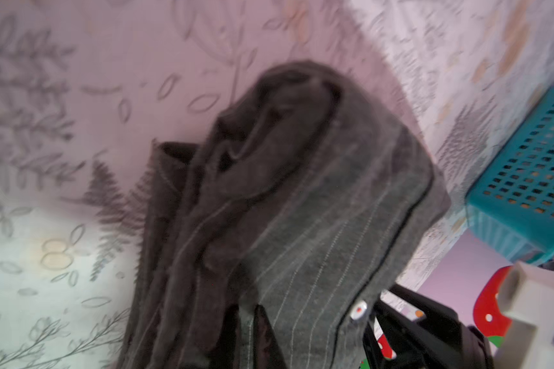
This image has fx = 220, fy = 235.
To reach the white button seen at 359,310, the hand has to go right.
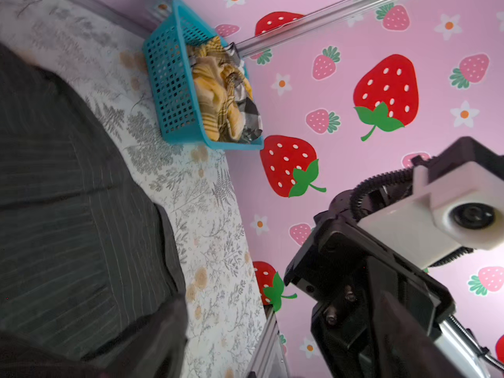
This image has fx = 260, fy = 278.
To reach the cloth seen at 49,256, the hand has to go left.
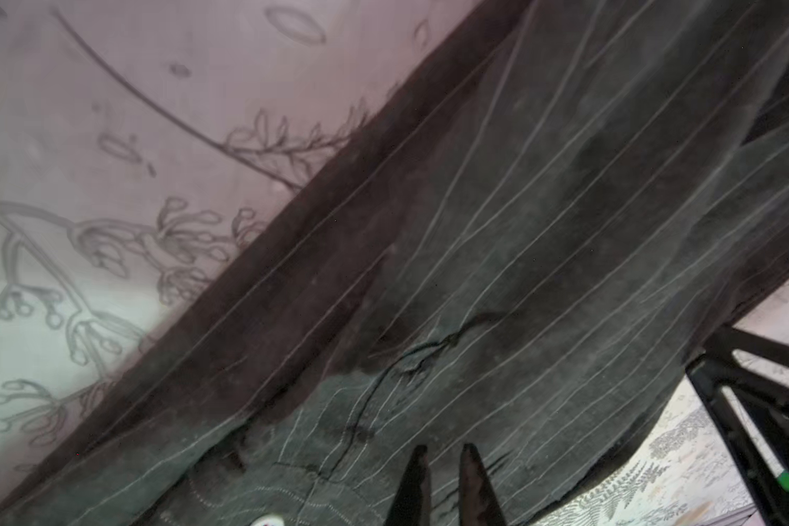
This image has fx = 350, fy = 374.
To reach the cloth seen at 691,97, the hand has to go right.
